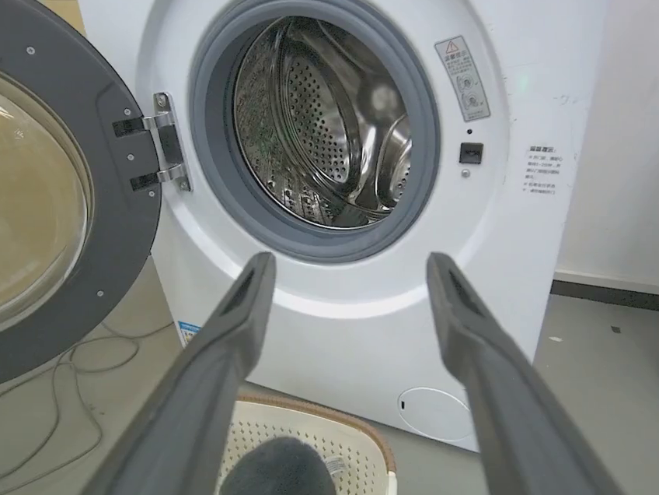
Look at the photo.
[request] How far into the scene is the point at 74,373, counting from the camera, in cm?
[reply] 84 cm
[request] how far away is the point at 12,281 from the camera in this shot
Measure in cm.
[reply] 44 cm
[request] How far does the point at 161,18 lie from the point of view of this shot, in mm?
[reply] 467 mm
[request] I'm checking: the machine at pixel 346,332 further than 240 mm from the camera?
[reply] yep
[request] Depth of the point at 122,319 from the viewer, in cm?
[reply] 100 cm
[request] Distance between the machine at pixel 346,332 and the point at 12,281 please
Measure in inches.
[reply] 16 in
